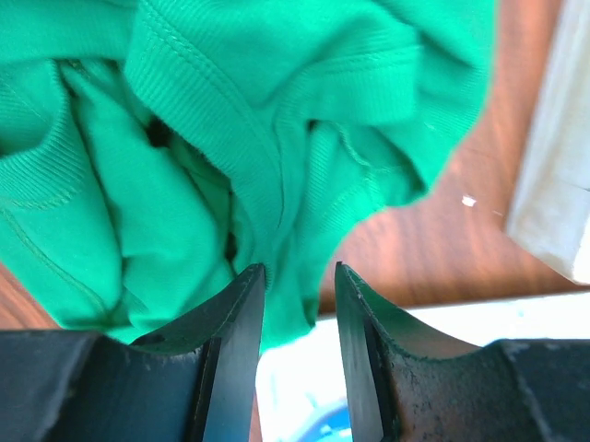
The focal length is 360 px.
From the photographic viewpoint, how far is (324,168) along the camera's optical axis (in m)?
0.158

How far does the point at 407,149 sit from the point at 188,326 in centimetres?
12.5

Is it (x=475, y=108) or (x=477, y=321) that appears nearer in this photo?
(x=475, y=108)

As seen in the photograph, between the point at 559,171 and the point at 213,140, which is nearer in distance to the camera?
the point at 213,140

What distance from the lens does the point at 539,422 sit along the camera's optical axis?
2.9 centimetres

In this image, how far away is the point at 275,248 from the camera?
0.542 ft

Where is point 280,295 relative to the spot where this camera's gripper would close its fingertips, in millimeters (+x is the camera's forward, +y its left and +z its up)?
(29, 9, -16)

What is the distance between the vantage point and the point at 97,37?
12.5 centimetres

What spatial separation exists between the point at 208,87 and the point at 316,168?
56 millimetres

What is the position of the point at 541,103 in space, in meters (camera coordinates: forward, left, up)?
(0.182, -0.122, 0.063)

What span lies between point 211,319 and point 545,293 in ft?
0.773

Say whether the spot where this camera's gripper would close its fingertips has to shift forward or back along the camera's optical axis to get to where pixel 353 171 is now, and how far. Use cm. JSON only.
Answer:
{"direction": "forward", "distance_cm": 1.9}

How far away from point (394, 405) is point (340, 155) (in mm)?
119

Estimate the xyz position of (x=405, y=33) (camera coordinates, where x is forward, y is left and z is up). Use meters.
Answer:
(0.131, -0.038, 0.071)

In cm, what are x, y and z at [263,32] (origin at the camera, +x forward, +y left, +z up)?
(12.1, 1.3, 6.6)

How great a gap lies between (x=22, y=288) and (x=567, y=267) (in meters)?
0.285

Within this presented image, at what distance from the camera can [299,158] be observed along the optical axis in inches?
5.95

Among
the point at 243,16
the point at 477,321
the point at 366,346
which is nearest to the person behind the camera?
the point at 366,346

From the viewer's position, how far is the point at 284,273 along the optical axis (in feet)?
0.576

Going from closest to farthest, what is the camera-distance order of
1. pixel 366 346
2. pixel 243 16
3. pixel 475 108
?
pixel 366 346 < pixel 243 16 < pixel 475 108

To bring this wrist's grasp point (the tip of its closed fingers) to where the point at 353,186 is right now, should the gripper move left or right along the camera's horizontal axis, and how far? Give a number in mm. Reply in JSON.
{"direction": "right", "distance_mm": 25}

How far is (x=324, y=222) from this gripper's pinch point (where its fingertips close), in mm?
34

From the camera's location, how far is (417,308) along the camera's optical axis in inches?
8.97

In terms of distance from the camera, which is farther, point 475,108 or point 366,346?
point 475,108

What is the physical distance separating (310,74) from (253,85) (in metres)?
0.022

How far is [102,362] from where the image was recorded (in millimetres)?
36

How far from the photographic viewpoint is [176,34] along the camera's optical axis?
115 mm
